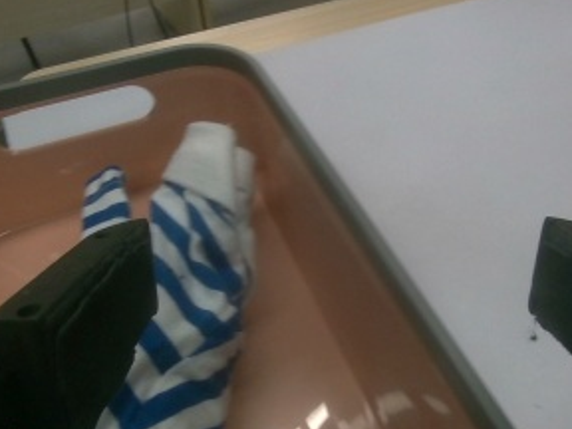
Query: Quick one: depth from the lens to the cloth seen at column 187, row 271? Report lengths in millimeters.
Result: Close to 170 mm.
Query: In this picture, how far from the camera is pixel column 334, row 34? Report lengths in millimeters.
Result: Roughly 412 mm from the viewpoint.
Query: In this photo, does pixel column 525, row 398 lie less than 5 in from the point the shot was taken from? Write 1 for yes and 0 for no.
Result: 0
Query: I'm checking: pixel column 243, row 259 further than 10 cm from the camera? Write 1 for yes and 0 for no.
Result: 1
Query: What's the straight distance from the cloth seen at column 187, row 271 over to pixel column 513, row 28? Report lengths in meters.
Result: 0.420 m
